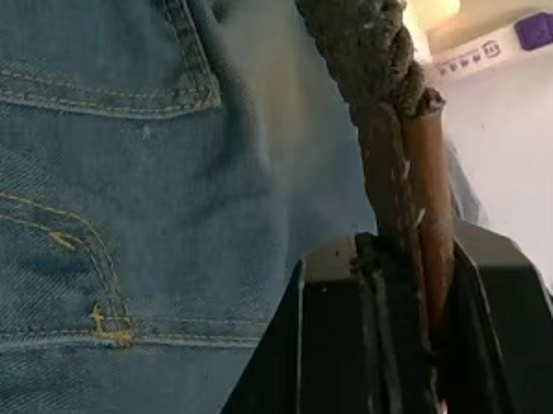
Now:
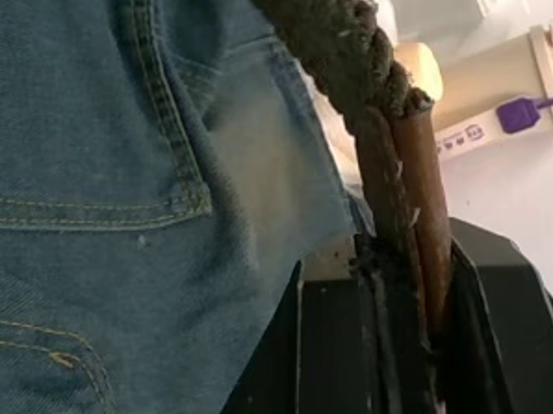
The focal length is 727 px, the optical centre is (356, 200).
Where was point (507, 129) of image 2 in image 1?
[526, 45]
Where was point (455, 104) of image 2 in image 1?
[472, 20]
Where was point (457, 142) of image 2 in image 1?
[473, 59]
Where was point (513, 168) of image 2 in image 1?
[531, 85]
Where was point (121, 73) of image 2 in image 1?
out of view
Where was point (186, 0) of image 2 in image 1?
out of view
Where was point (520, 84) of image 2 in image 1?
out of view
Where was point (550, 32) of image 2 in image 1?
out of view
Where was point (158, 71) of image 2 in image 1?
out of view
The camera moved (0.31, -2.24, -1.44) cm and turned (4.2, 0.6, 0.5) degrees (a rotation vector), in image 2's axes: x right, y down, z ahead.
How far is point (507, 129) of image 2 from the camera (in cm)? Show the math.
In image 1: (526, 45)
Lens distortion: small
Without the rotation = (526, 45) rotated by (-4.2, -0.6, -0.5) degrees = (515, 99)
Disparity in y = 99 - 129 = -30 px
Pixels from centre = 99 - 200 = -101 px
Depth = (focal length * move down - pixels from centre * move ahead) / disparity = (727 * (-2.24) - (-101) * (-1.44)) / (-30) = (-1628.48 - 145.44) / (-30) = -1773.92 / (-30) = 59.1 cm
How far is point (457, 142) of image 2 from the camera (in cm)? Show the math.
In image 1: (473, 59)
Lens distortion: small
Without the rotation = (473, 59) rotated by (-4.2, -0.6, -0.5) degrees = (463, 113)
Disparity in y = 113 - 142 = -29 px
Pixels from centre = 113 - 200 = -87 px
Depth = (focal length * move down - pixels from centre * move ahead) / disparity = (727 * (-2.24) - (-87) * (-1.44)) / (-29) = (-1628.48 - 125.28) / (-29) = -1753.76 / (-29) = 60.5 cm
